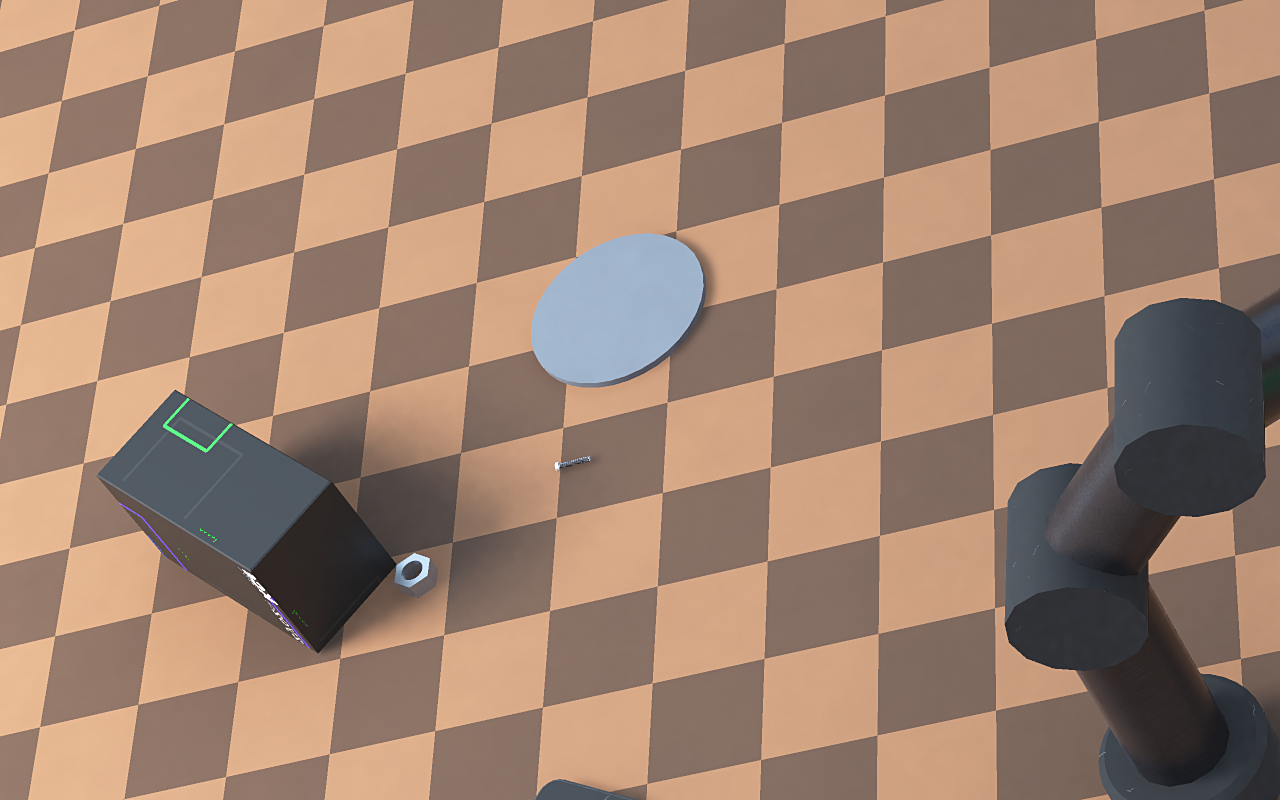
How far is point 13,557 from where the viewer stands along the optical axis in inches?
91.47

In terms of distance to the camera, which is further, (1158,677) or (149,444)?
(149,444)

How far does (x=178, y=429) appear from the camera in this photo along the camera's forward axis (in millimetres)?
2215

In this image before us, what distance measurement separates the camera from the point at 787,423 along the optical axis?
2143 millimetres

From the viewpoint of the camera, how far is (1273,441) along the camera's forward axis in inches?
78.93

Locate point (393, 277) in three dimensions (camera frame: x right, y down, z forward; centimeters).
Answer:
(-13.7, -6.8, 233.5)

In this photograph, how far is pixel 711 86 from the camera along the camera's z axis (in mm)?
2322

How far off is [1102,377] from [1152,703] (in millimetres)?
294

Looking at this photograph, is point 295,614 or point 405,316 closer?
point 295,614

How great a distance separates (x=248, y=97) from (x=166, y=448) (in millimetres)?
343

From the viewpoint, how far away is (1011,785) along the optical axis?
1.945 m

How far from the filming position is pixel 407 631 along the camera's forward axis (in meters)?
2.164

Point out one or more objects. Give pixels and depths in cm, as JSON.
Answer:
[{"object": "box", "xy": [247, 520], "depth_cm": 215.1}, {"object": "nut", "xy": [413, 569], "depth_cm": 218.4}]

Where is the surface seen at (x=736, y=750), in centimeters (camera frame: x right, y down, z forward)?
(4.7, 16.9, 202.6)

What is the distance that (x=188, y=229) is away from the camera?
7.982 ft

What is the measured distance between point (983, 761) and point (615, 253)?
0.431 metres

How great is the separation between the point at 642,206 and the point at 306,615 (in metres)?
0.303

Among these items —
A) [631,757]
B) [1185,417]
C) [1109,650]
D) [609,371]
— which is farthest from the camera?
[609,371]
